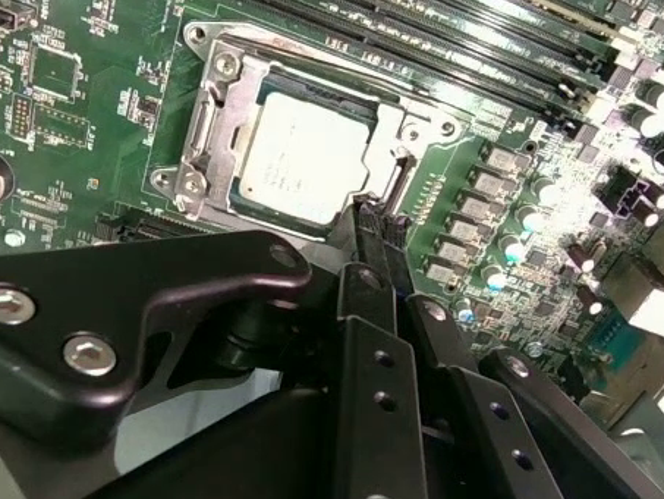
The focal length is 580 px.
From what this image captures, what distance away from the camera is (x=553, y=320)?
25.6 centimetres

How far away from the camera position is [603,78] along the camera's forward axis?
191 mm

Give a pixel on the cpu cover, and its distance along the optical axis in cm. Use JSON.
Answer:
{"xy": [226, 103], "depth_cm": 20.3}

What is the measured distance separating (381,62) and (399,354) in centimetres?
13.2

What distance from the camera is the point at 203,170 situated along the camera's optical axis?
0.712 feet

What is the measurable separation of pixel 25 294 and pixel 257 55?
0.469 ft

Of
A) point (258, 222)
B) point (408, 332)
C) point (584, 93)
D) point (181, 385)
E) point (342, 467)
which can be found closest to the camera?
point (342, 467)

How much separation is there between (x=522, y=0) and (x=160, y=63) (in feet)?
0.407

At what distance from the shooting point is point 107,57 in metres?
0.202

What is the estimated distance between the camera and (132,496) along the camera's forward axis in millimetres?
62

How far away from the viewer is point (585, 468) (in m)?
0.101

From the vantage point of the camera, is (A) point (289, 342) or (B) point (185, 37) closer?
(A) point (289, 342)

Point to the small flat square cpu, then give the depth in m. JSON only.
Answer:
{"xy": [304, 157], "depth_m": 0.211}

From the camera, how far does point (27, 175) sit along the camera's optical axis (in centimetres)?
22.3

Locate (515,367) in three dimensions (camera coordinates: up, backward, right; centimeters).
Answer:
(-2.5, -12.0, 3.8)

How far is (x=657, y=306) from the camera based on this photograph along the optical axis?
21.7 cm

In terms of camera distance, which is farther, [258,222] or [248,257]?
[258,222]

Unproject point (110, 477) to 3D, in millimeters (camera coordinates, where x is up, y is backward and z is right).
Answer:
(-28, -69, -27)

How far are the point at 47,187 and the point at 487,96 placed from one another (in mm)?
170
